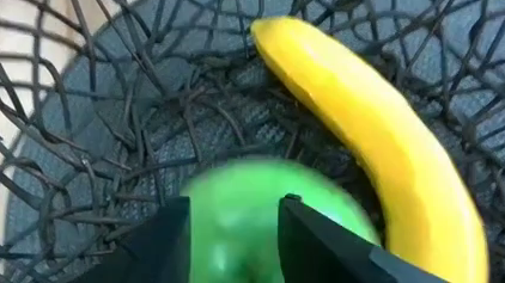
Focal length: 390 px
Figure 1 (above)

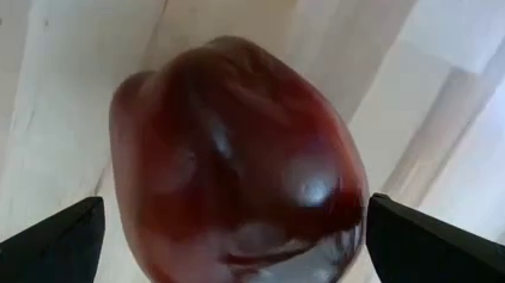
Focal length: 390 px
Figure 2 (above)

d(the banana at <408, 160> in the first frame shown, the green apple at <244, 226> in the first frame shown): 3.3 inches
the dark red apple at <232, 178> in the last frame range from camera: 3.6 inches
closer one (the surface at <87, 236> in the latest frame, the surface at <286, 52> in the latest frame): the surface at <87, 236> in the latest frame
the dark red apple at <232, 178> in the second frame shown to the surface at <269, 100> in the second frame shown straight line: 0.9 inches
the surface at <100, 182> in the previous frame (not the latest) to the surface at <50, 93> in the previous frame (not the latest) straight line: 3.0 inches
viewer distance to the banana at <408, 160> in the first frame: 6.5 inches
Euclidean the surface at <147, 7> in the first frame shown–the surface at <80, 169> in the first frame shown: 4.8 inches
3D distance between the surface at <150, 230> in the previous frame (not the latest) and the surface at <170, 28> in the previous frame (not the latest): 7.7 inches
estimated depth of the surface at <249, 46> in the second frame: 4.5 inches
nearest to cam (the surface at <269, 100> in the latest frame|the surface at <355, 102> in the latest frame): the surface at <269, 100> in the latest frame
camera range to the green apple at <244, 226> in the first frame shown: 4.5 inches
